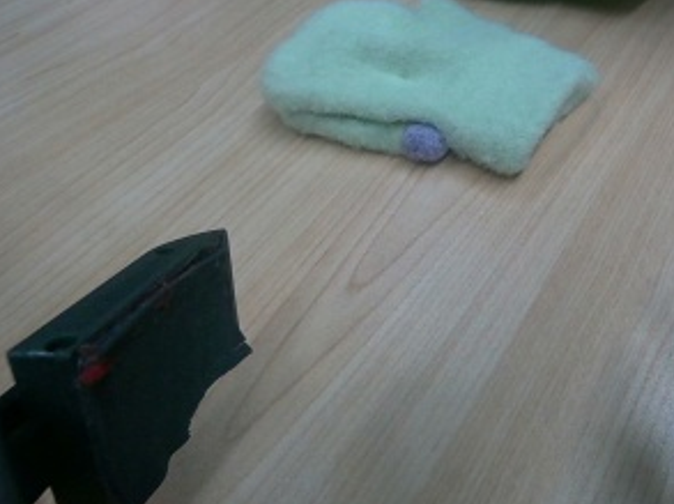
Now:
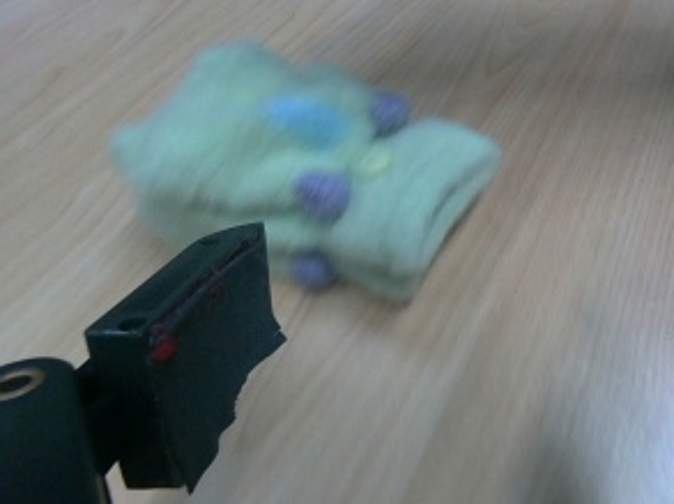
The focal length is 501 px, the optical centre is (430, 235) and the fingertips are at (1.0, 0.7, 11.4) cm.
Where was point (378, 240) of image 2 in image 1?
[485, 128]
